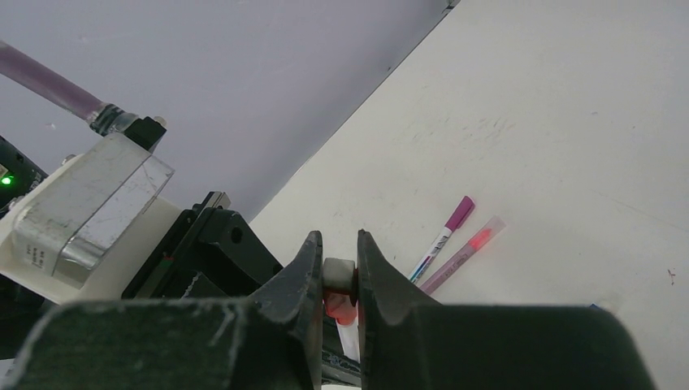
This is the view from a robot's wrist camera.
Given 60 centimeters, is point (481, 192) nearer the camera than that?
Yes.
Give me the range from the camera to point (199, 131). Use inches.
That's 24.2 inches.
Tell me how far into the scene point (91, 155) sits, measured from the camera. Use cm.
I'd say 10.9 centimeters.
